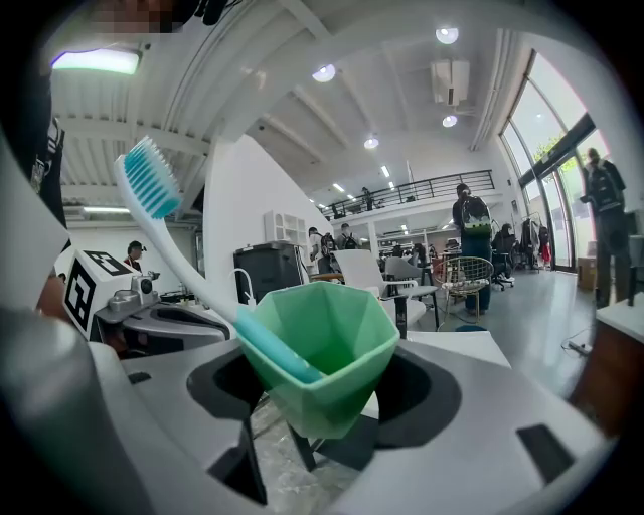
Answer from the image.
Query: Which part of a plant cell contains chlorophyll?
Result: The chloroplasts
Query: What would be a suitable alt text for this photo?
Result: A fisheye view from a gripper shows bathroom items held up close, with a busy, bright workspace behind.
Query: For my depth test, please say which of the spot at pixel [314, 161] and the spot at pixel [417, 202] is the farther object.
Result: the spot at pixel [314, 161]
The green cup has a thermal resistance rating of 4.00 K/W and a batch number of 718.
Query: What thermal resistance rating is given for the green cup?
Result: 4.00 K/W
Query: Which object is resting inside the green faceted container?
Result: A toothbrush is resting inside the green container.
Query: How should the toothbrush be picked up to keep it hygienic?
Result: By the handle, not the bristles
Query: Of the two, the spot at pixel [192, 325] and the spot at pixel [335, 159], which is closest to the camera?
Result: the spot at pixel [192, 325]
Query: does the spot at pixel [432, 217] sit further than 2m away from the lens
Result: yes
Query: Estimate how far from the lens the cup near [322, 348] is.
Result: 0.12m
